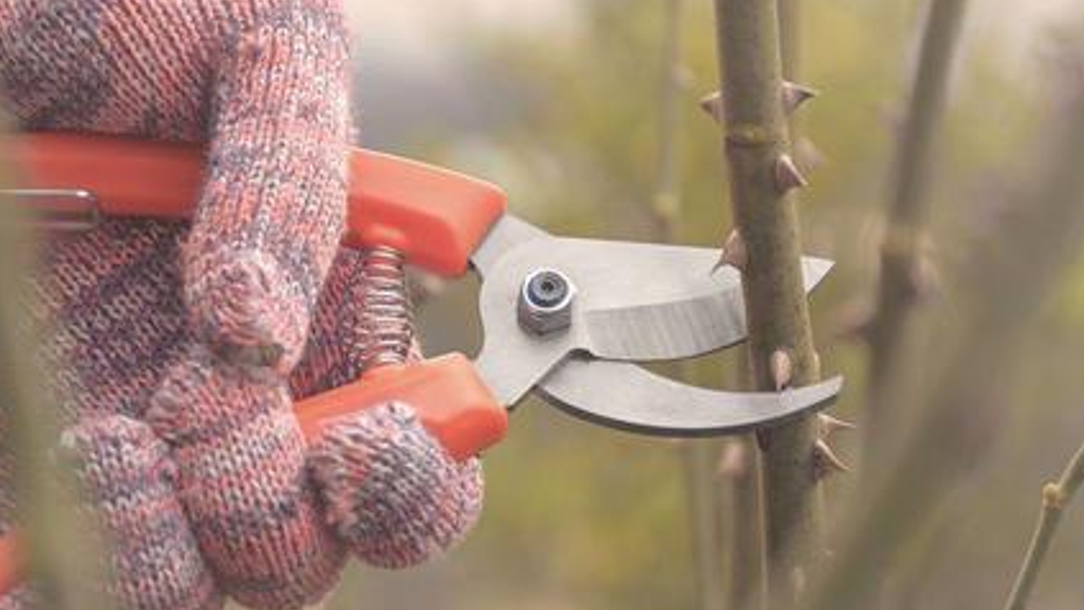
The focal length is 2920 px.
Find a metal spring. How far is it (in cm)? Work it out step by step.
Pixel: (383, 311)
Endpoints: (377, 367), (385, 247)
Apparent size = sqrt((385 - 377)^2 + (367 - 247)^2) = 120 px
Real size ≈ 2.6 cm
Depth = focal length * real size / apparent size = 2920 * 2.6 / 120 = 63.3 cm
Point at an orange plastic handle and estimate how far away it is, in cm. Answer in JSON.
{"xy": [178, 180], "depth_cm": 63.3}
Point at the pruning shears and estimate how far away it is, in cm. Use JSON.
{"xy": [449, 234], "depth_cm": 64.3}
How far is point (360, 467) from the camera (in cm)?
59.5
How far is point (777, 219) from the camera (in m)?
0.598
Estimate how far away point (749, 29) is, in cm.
57.8
